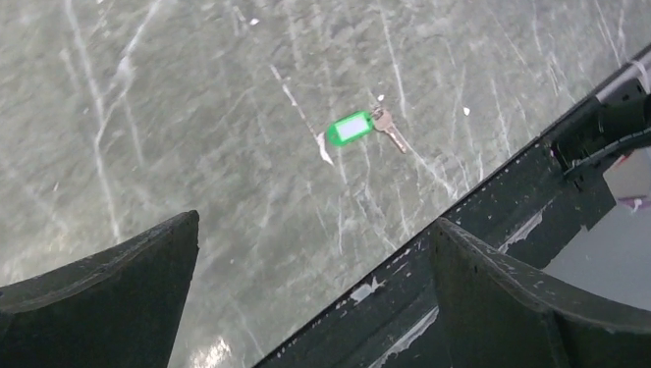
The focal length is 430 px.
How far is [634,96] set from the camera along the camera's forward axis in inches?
22.01

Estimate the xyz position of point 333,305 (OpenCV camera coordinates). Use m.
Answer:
(0.007, 0.109, 0.383)

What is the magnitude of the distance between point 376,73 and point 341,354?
27.2 centimetres

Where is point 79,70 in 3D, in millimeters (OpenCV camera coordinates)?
(-195, -90, 333)

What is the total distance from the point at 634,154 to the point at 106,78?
2.051 feet

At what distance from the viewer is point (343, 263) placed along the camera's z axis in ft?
1.28

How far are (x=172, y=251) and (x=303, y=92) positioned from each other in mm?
294

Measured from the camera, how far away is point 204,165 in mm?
358

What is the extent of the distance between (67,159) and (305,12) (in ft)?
0.82

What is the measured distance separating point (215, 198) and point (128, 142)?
82mm

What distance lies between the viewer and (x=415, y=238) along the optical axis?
1.385 feet

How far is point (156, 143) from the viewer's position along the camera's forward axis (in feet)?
1.14

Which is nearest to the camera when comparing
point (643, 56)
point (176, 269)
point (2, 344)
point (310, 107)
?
point (2, 344)

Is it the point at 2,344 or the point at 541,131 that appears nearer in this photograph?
the point at 2,344

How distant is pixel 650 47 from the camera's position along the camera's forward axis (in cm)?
60.8

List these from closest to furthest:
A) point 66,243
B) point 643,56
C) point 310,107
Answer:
point 66,243 → point 310,107 → point 643,56

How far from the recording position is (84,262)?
0.10 meters

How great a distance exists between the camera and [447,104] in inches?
18.00

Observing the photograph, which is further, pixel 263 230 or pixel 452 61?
pixel 452 61

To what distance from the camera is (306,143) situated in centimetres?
39.3

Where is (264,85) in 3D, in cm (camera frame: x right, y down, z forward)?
(-5.6, -9.0, 38.6)

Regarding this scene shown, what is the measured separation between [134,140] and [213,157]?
0.06 meters

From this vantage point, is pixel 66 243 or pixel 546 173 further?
pixel 546 173
